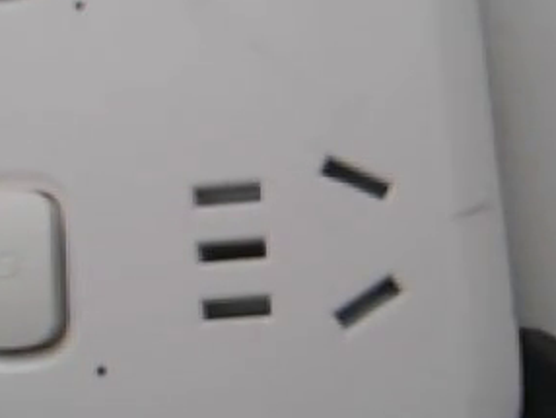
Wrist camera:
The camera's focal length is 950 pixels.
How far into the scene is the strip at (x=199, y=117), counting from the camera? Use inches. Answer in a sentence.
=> The z-distance from the camera to the strip at (x=199, y=117) is 4.1 in.
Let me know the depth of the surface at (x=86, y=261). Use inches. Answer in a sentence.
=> Looking through the camera, the surface at (x=86, y=261) is about 4.0 in away.
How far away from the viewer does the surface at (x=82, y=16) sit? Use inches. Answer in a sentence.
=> The distance from the camera to the surface at (x=82, y=16) comes out to 4.2 in.
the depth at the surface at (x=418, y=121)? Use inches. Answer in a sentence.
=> The image puts the surface at (x=418, y=121) at a depth of 4.1 in.
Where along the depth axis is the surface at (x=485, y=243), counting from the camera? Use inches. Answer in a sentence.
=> Along the camera's viewing axis, the surface at (x=485, y=243) is 4.1 in out.
